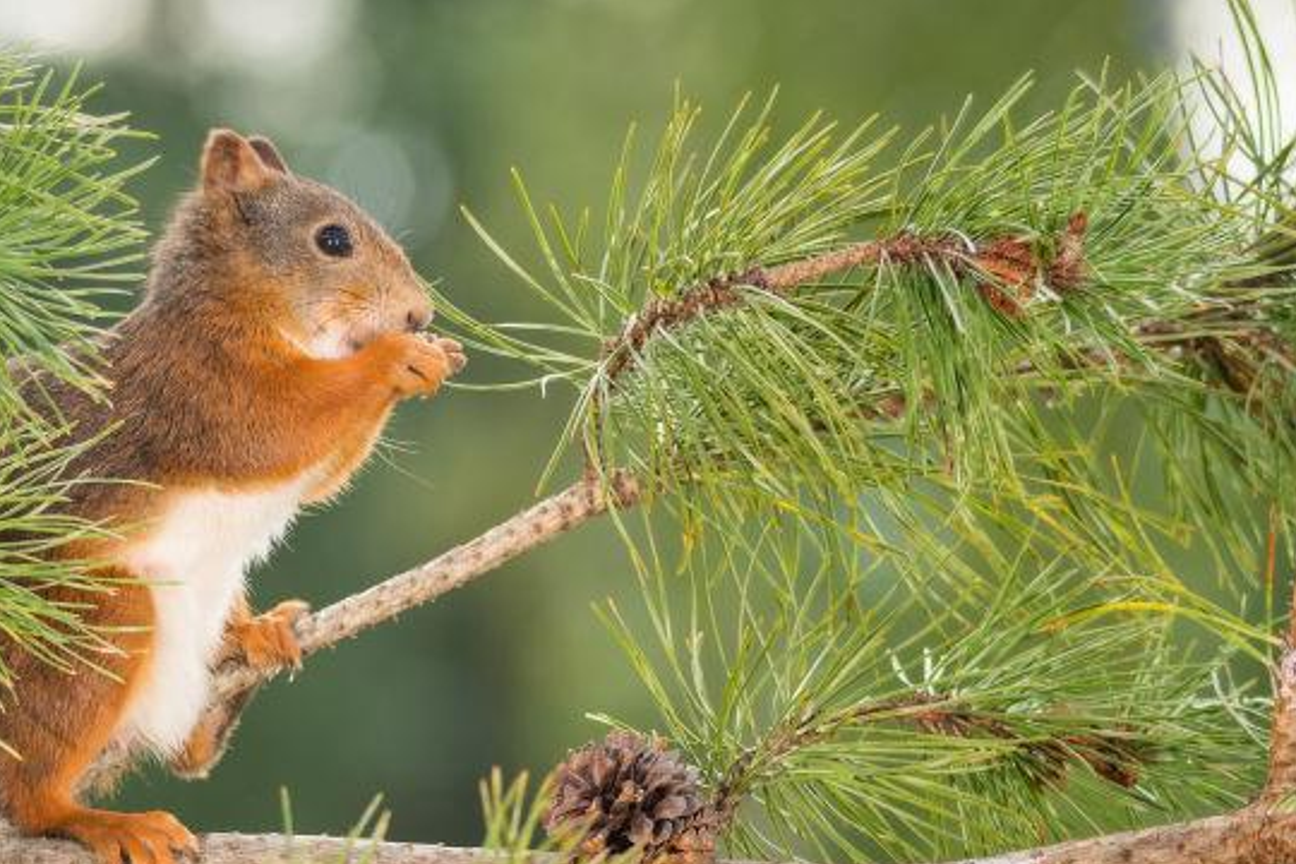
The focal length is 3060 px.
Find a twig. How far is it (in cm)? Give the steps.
Location: (421, 586)
Endpoints: (200, 716), (637, 476)
Span in pixels = √((637 − 200)² + (716 − 476)²) = 499 px
Actual span ≈ 16.1 cm
Depth = focal length × actual span ÷ span in pixels = 3060 × 16.1 ÷ 499 = 98.7 cm
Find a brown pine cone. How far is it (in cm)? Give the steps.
Location: (632, 802)
Endpoints: (555, 778), (718, 829)
Span in pixels = √((718 − 555)² + (829 − 778)²) = 171 px
Actual span ≈ 5.0 cm
Depth = focal length × actual span ÷ span in pixels = 3060 × 5.0 ÷ 171 = 89.5 cm
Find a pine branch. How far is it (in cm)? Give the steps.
Location: (985, 260)
Endpoints: (601, 351), (1081, 250)
Span in pixels = √((1081 − 601)² + (351 − 250)²) = 491 px
Actual span ≈ 14.1 cm
Depth = focal length × actual span ÷ span in pixels = 3060 × 14.1 ÷ 491 = 87.9 cm
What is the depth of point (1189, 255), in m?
0.893
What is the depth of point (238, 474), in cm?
118.5
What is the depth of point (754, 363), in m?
0.904
